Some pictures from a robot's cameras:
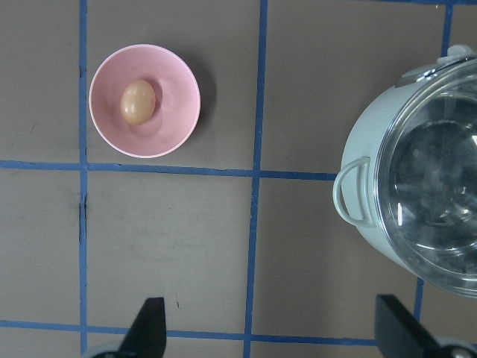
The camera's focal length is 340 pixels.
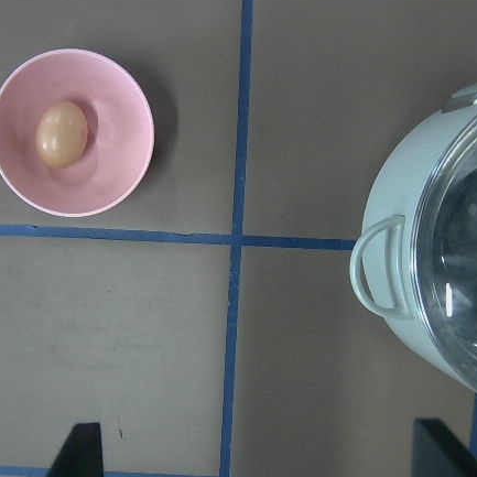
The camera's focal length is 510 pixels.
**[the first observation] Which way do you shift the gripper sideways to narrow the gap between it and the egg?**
left

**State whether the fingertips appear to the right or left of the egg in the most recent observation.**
right

